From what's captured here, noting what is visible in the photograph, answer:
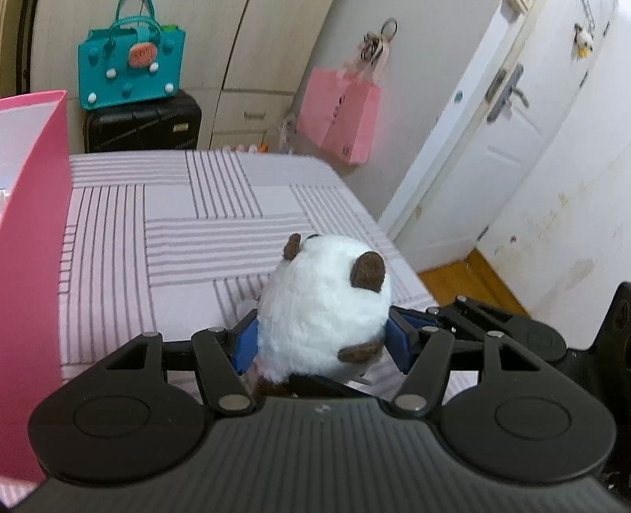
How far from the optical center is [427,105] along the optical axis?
705mm

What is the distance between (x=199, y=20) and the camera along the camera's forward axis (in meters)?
0.66

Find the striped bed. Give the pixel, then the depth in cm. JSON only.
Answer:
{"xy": [177, 222], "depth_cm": 26.3}

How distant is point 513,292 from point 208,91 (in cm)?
178.8

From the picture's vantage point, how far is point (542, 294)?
1.29m

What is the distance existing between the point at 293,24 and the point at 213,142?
561mm

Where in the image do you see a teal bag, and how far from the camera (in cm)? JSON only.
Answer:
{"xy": [130, 67], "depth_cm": 53.3}

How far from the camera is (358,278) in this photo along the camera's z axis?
12.2 centimetres

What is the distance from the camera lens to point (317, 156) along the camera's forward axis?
1.09 m

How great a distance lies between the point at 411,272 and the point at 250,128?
1.04m

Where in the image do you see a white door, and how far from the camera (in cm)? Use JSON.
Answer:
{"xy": [491, 130], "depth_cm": 77.6}

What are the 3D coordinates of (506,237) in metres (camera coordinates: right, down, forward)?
(1.064, -0.099, 1.436)

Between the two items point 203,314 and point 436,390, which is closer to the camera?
point 436,390

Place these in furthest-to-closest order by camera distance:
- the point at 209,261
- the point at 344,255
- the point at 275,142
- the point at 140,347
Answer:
the point at 275,142
the point at 209,261
the point at 344,255
the point at 140,347

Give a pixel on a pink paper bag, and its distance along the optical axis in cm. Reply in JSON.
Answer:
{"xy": [340, 114], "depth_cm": 87.6}

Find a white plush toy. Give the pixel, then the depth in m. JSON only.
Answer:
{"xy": [324, 309], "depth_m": 0.117}

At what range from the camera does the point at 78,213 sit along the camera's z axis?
0.719ft

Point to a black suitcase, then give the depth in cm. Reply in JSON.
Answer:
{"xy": [143, 124], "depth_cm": 63.8}

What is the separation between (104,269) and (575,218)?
1.73m

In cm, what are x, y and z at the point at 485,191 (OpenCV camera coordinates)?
(71.4, -27.0, 109.7)

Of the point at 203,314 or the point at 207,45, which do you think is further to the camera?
the point at 207,45

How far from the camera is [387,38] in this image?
2.437ft

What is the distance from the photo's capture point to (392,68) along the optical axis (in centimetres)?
76.1
